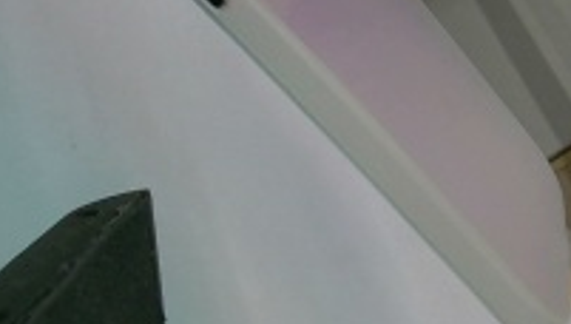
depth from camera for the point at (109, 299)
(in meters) About 0.084 meters.
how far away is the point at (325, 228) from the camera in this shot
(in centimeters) Somewhere near 29.2 centimeters.
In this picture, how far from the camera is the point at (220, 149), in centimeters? Its depth is about 27.5 centimeters.
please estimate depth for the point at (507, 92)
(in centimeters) It's 156.2 centimeters away.
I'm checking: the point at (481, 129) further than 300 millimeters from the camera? No
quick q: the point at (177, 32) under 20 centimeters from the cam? No
